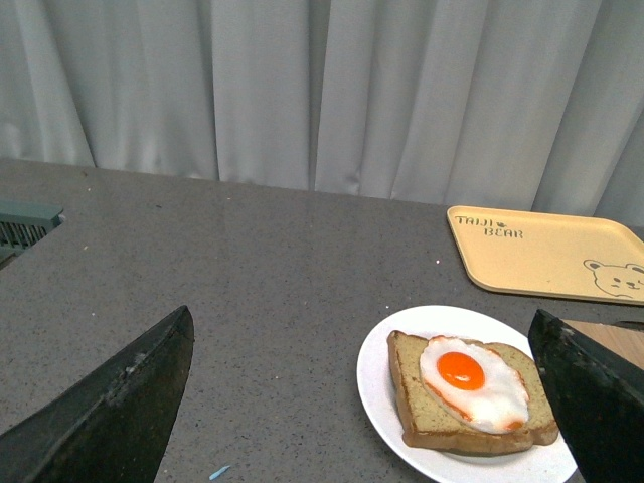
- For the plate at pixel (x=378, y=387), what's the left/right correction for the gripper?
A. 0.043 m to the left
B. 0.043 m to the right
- B
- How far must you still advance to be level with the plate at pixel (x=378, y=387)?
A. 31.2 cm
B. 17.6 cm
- B
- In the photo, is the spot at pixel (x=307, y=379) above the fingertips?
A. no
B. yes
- A
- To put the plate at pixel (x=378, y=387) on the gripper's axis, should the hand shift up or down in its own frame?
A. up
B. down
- B
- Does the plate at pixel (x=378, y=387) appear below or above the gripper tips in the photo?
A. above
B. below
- B
